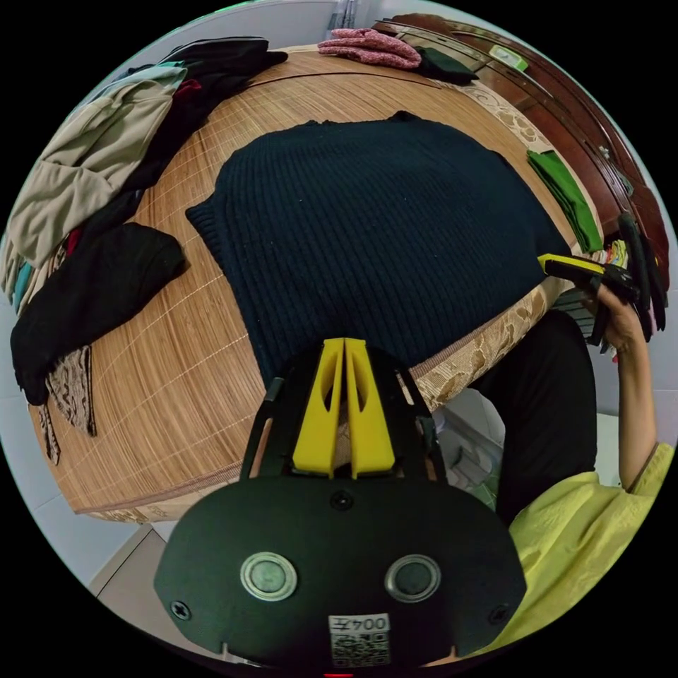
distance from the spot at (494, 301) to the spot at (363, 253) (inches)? 7.0 in
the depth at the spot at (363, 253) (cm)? 18.6 cm
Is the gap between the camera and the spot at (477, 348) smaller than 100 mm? no
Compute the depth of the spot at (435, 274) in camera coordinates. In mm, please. 191 mm
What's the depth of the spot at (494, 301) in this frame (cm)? 20.6 cm
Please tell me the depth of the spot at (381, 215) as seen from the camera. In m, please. 0.191 m
